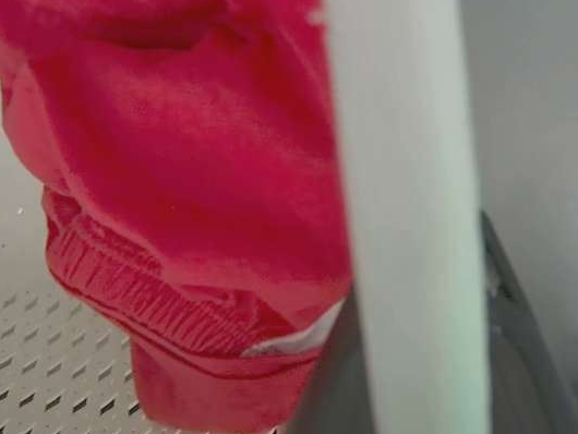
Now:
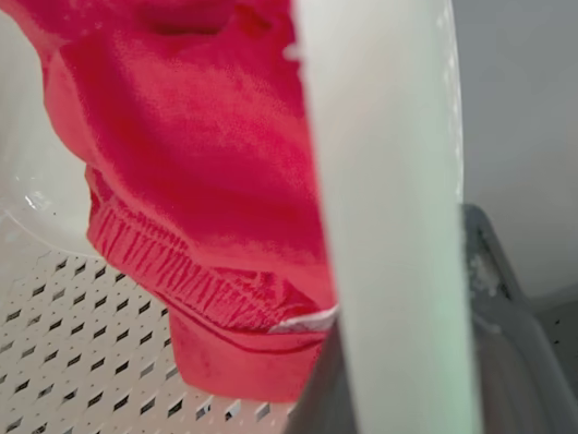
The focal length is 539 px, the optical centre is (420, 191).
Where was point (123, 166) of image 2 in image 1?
moved
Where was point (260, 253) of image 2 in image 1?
moved
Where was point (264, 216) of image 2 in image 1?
moved
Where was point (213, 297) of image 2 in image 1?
moved
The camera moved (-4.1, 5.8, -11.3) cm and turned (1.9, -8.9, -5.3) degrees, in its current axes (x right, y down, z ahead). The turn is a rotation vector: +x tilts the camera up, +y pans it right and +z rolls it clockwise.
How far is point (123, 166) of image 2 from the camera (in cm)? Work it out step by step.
Match in image 1: it moved, so can't triangulate
Estimated depth: about 17.3 cm
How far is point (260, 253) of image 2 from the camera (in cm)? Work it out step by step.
Match in image 1: it moved, so can't triangulate
Estimated depth: about 17.0 cm
